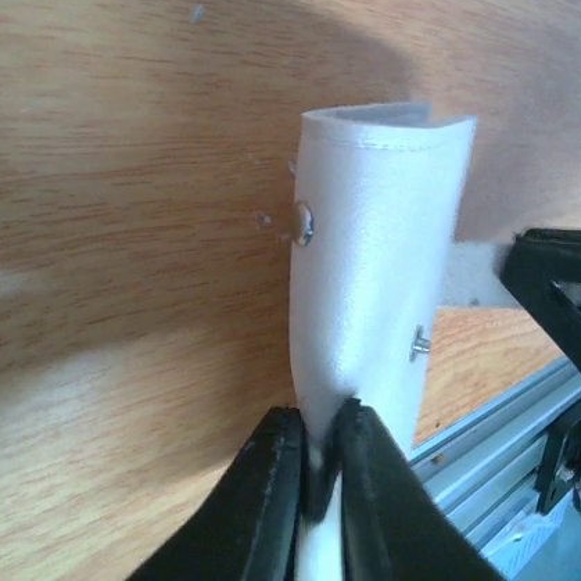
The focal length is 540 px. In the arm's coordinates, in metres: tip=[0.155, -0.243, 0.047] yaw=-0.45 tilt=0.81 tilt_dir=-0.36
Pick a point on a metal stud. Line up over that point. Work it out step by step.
Metal stud: at (305, 223)
Spot straight below the gripper: (192, 347)
Offset right in the image ≈ 0.000 m
Offset up in the image ≈ 0.040 m
Image right, in the arm's axes = (cos(yaw), sin(yaw)) = (cos(-0.45), sin(-0.45)) = (0.900, -0.435)
Image up, in the arm's axes = (-sin(yaw), cos(yaw)) = (0.435, 0.900)
Move = offset right × image right + offset up × image up = 0.000 × (0.900, -0.435) + 0.040 × (0.435, 0.900) = (0.017, 0.036) m
New position = tip + move = (0.155, -0.243) + (0.017, 0.036) = (0.172, -0.207) m
Length of the move = √(0.017² + 0.036²) = 0.040 m
Lined up before the move (within 0.02 m)? 0.040 ≥ 0.02, so no
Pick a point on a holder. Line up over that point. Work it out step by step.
Holder: at (376, 262)
Spot straight below the gripper: (192, 347)
Offset right in the image ≈ 0.005 m
Offset up in the image ≈ 0.035 m
Image right, in the arm's axes = (cos(yaw), sin(yaw)) = (cos(-0.45), sin(-0.45)) = (0.900, -0.435)
Image up, in the arm's axes = (-sin(yaw), cos(yaw)) = (0.435, 0.900)
Move = offset right × image right + offset up × image up = 0.005 × (0.900, -0.435) + 0.035 × (0.435, 0.900) = (0.020, 0.029) m
New position = tip + move = (0.155, -0.243) + (0.020, 0.029) = (0.175, -0.214) m
Length of the move = √(0.020² + 0.029²) = 0.035 m
Lined up before the move (within 0.02 m)? 0.035 ≥ 0.02, so no
